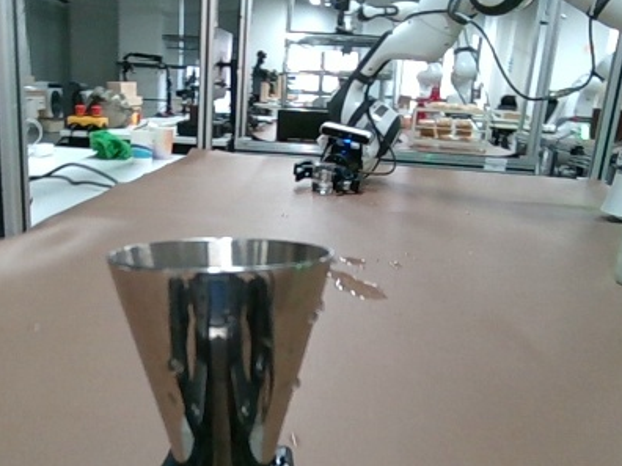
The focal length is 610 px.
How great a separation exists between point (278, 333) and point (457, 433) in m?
0.310

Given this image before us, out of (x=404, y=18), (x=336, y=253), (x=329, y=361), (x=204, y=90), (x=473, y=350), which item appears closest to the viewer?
(x=329, y=361)

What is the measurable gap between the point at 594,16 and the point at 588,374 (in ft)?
2.993

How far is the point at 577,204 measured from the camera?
1374 millimetres

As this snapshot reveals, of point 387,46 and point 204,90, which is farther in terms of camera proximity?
point 204,90

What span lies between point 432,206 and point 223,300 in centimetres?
114.7

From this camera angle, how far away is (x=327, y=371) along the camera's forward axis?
453 mm

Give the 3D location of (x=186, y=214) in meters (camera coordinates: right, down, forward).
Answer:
(-0.201, -0.030, 0.968)

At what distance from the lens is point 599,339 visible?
1.858 ft

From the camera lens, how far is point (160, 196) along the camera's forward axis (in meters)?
1.111

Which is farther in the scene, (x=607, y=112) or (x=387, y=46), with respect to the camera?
(x=607, y=112)

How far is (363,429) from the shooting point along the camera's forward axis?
0.376 meters

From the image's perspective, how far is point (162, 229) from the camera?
0.856 m

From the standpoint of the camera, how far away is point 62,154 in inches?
66.09

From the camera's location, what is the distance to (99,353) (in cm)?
44.8

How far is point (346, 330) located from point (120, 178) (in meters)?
0.934

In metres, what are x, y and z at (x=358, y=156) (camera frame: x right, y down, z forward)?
(0.101, -0.165, 1.346)

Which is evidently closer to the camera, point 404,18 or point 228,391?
point 228,391

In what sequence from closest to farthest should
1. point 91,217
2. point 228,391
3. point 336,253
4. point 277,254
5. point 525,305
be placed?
1. point 228,391
2. point 277,254
3. point 525,305
4. point 336,253
5. point 91,217

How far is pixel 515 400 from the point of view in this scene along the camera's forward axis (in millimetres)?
435

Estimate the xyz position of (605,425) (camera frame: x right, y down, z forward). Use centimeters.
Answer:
(19.5, 12.8, 40.8)

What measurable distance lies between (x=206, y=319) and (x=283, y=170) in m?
1.491

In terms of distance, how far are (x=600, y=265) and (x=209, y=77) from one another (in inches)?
50.42
